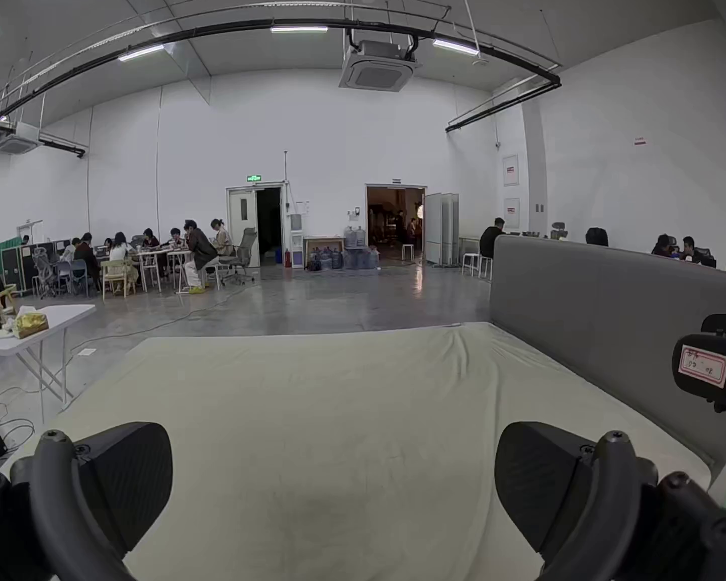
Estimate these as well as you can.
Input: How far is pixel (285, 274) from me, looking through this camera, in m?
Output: ~6.131 metres
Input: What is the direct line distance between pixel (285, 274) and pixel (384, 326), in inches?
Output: ~143.6 inches
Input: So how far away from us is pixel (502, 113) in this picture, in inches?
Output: ~274.2 inches
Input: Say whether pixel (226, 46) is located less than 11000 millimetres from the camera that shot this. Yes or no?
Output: yes
